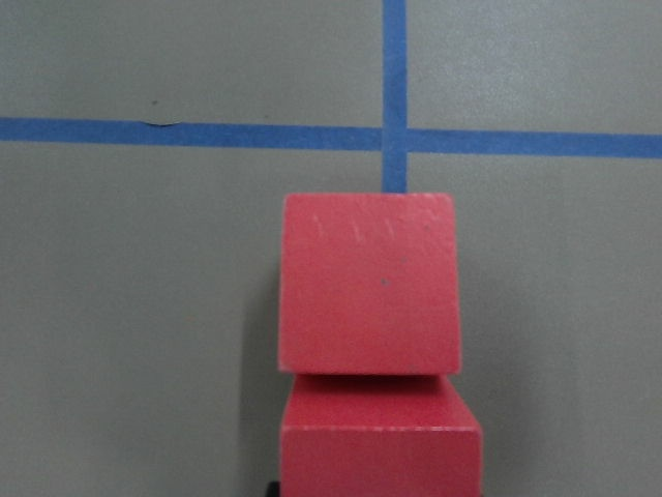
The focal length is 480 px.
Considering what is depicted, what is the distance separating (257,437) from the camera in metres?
0.17

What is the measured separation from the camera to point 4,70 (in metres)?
0.20

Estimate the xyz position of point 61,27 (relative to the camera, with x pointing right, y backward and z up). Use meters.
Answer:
(-0.117, -0.206, 0.095)

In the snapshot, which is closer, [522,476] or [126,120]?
[522,476]

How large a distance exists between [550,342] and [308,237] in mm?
105

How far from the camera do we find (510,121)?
193mm

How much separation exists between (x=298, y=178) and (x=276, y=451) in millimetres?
104

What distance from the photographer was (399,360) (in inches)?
5.12

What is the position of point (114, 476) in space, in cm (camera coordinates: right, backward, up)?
(-7.9, -17.4, -8.4)

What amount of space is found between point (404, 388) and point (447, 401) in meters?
0.01

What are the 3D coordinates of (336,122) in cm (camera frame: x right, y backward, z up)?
(0.2, -19.5, 5.1)

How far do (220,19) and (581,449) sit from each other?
222mm

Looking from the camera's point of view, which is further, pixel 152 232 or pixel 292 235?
pixel 152 232

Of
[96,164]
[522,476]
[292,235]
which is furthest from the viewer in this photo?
[96,164]

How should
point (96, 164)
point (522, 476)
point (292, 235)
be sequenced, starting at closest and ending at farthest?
point (292, 235)
point (522, 476)
point (96, 164)

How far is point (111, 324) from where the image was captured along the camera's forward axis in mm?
184

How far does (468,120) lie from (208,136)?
106mm

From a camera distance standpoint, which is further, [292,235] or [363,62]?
[363,62]

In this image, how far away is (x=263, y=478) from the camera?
173 mm

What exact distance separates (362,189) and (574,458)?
125 millimetres

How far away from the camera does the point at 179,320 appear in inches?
7.22

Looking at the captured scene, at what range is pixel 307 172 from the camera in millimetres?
192

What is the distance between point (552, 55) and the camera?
0.646ft
